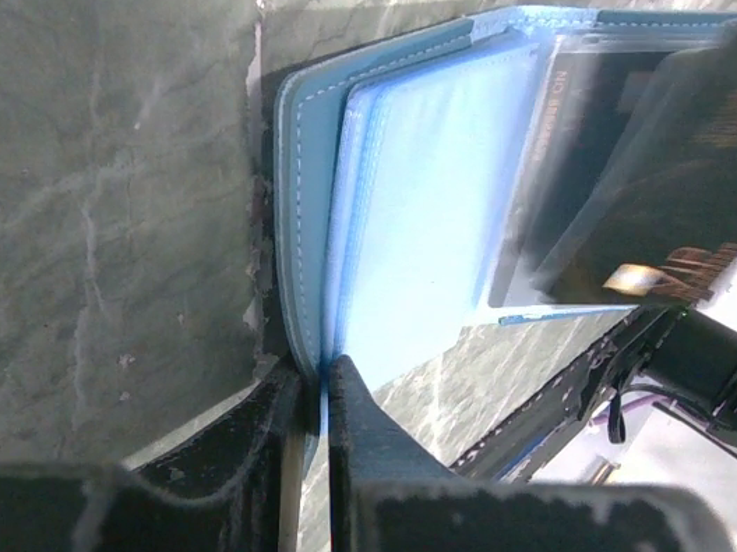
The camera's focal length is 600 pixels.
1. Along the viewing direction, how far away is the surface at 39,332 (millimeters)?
Roughly 97 millimetres from the viewpoint.
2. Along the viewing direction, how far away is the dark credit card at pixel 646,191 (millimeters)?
Roughly 159 millimetres from the viewpoint.
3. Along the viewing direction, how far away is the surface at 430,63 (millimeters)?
Roughly 122 millimetres from the viewpoint.
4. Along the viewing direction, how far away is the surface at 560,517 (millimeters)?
Roughly 33 millimetres from the viewpoint.
